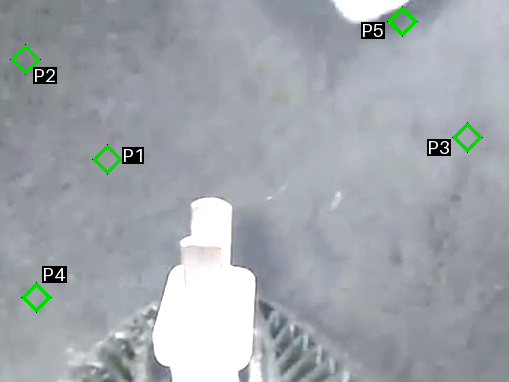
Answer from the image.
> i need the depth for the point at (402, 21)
12.0 cm.
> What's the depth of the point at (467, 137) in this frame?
12.6 cm.
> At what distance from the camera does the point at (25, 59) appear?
11.1 cm.
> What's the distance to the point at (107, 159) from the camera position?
11.6 cm.
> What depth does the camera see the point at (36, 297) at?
11.7 cm.
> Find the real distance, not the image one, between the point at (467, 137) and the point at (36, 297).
8.6 cm.
